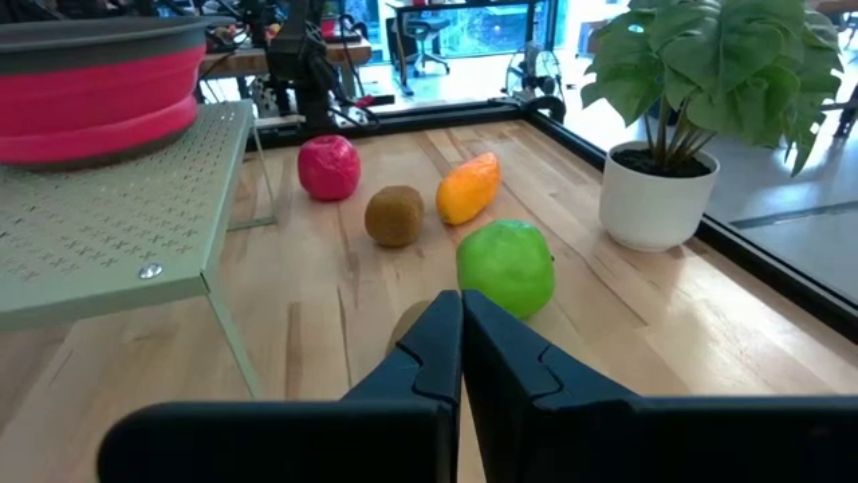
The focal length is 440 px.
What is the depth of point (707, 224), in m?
0.423
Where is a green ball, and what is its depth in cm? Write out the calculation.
Location: (504, 263)
Edges: (463, 240), (554, 285)
Apparent span = √((554 − 463)² + (285 − 240)²) = 102 px
Actual span ≈ 7.5 cm
Distance from the camera = focal length × actual span ÷ apparent span = 440 × 7.5 ÷ 102 = 32.4 cm
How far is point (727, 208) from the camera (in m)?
2.184
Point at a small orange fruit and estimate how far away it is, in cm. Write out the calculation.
Location: (465, 193)
Edges: (453, 170), (485, 205)
Apparent span = √((485 − 453)² + (205 − 170)²) = 47 px
Actual span ≈ 5.3 cm
Distance from the camera = focal length × actual span ÷ apparent span = 440 × 5.3 ÷ 47 = 49.6 cm
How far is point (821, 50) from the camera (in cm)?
29.1
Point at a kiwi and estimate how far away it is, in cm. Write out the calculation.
Location: (394, 208)
Edges: (394, 185), (394, 246)
Apparent span = 246 − 185 = 61 px
Actual span ≈ 6.0 cm
Distance from the camera = focal length × actual span ÷ apparent span = 440 × 6.0 ÷ 61 = 43.3 cm
